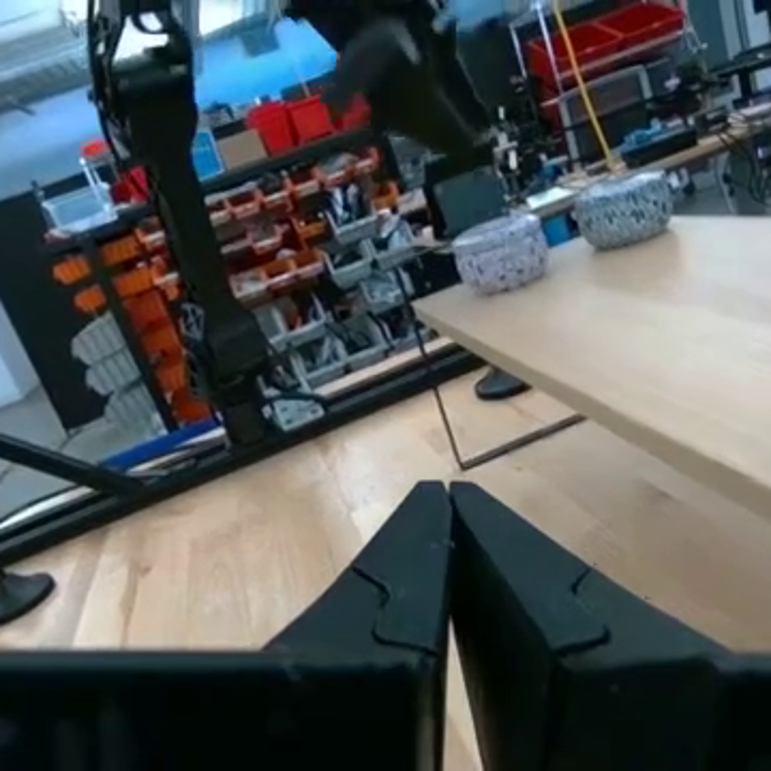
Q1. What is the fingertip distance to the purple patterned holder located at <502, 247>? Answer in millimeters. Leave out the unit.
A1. 372

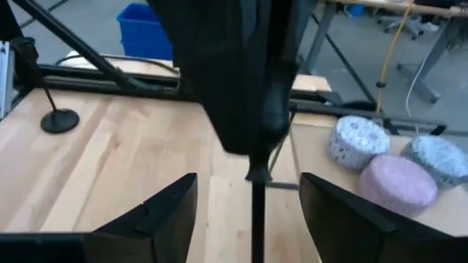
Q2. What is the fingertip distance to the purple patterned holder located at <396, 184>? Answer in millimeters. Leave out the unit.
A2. 195

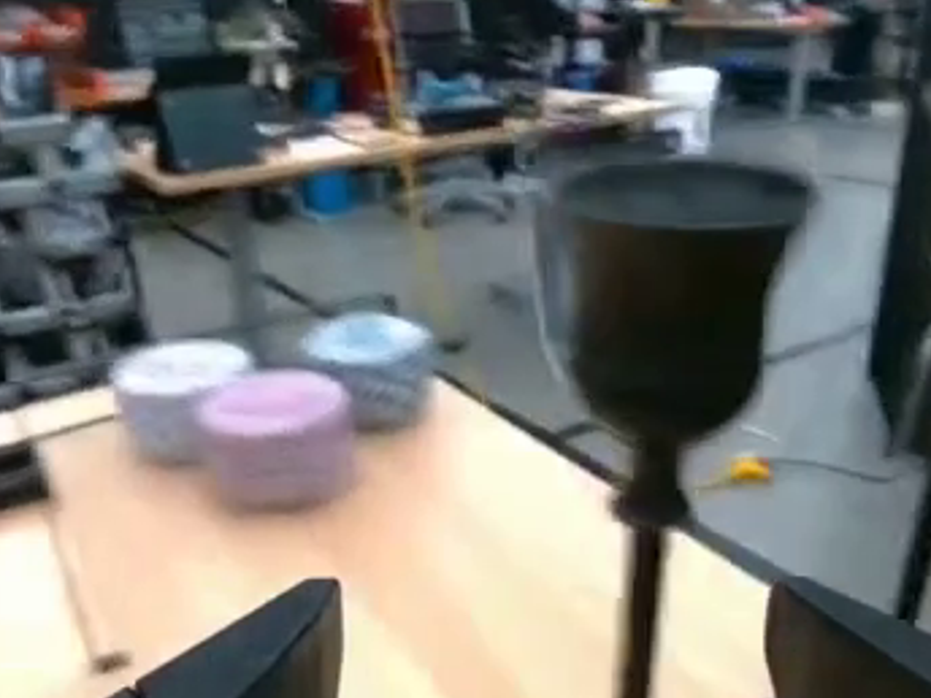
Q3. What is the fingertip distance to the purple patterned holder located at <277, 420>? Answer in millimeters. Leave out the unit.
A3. 252

